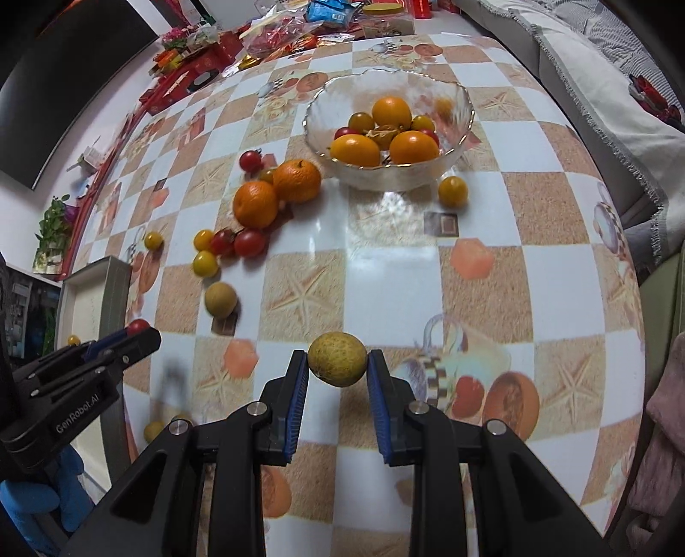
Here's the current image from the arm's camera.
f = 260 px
Operator: Let me know the depth of the point at (146, 430).
Robot: 6.3 in
Operator: The point at (227, 347) further away than the point at (171, 208)? True or false?
Robot: false
Operator: Please tell me whether the point at (351, 167) or the point at (339, 348) is farther from the camera.
Robot: the point at (351, 167)
Operator: Work out how far the point at (529, 221) is from the camera's viewpoint.
Robot: 5.8 in
